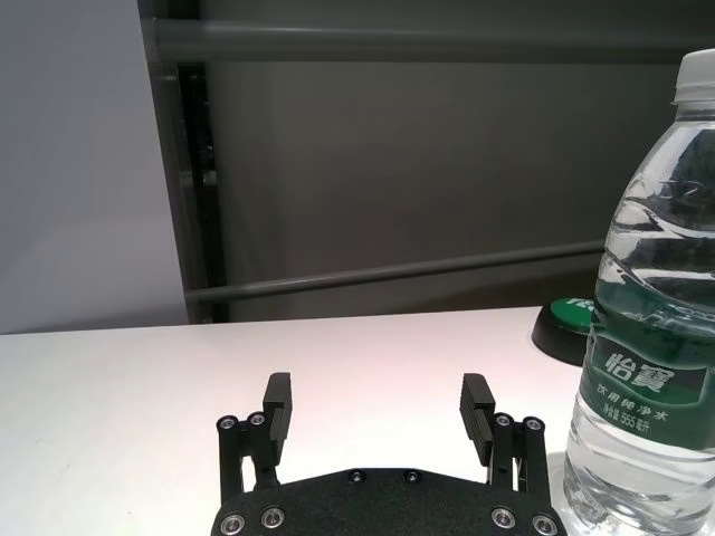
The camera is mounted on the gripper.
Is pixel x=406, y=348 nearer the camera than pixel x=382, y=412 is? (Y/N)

N

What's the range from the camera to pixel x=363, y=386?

roughly 33.8 cm

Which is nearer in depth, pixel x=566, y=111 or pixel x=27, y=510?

pixel x=27, y=510

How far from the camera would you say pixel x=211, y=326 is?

roughly 43.8 cm

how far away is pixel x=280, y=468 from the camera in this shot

roughly 25.9 cm

